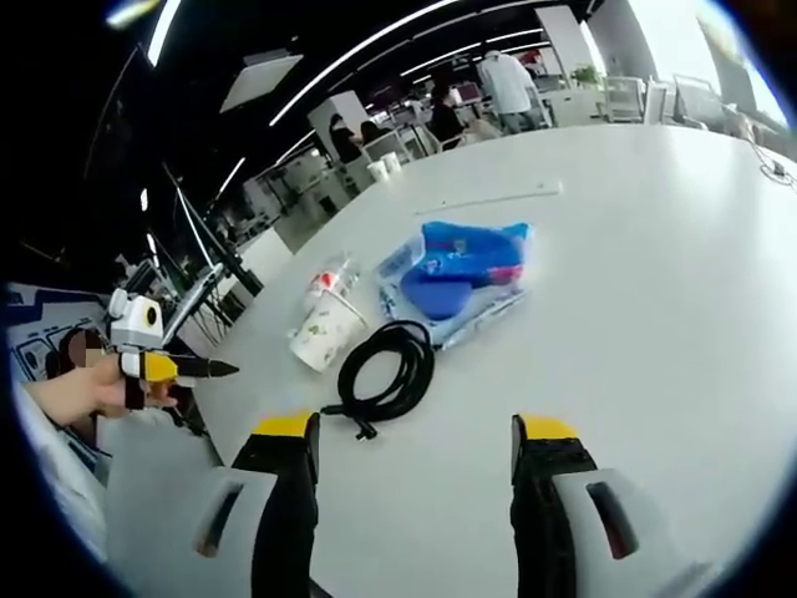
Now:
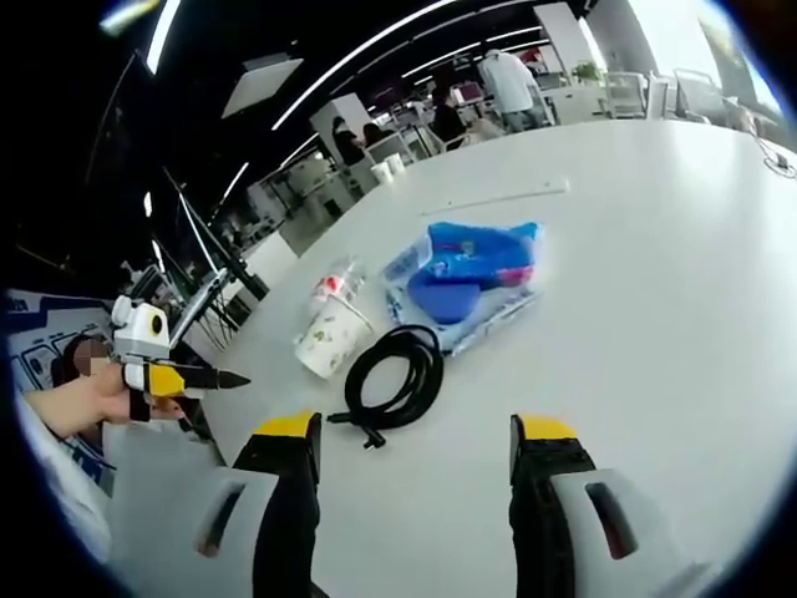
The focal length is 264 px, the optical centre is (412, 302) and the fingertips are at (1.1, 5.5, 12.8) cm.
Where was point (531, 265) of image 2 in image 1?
[521, 264]
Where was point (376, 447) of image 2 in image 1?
[368, 439]
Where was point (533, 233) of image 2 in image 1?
[524, 233]
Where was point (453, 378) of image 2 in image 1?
[443, 371]
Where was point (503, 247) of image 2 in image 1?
[495, 246]
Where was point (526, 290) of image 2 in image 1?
[515, 288]
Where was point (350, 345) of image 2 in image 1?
[344, 339]
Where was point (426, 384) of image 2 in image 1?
[417, 377]
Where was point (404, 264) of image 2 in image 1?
[397, 262]
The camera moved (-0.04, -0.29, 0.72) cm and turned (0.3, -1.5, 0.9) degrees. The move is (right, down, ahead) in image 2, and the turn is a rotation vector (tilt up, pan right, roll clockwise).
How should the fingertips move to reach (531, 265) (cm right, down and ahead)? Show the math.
In image 1: (521, 264)
Lens distortion: small
With the camera's turn undone = (521, 264) rotated by (-0.3, 1.5, -0.9) degrees = (528, 263)
Disparity in x = 528 − 531 = -3 px, too small to triangulate
Depth by eye ≈ 24.4 cm
Right of the camera ≈ 12.0 cm
Down from the camera ≈ -3.7 cm
Offset = (right, down, depth) − fingertips = (12.0, -3.7, 24.4) − (1.1, 5.5, 12.8) = (10.9, -9.2, 11.6) cm
Between the fingers? no
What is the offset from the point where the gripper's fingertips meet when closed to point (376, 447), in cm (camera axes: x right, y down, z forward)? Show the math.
In image 1: (368, 439)
Lens distortion: too large to triangulate
Depth by eye ≈ 18.9 cm
Right of the camera ≈ -2.9 cm
Down from the camera ≈ 11.8 cm
Offset = (right, down, depth) − fingertips = (-2.9, 11.8, 18.9) − (1.1, 5.5, 12.8) = (-4.0, 6.3, 6.1) cm
Between the fingers? no
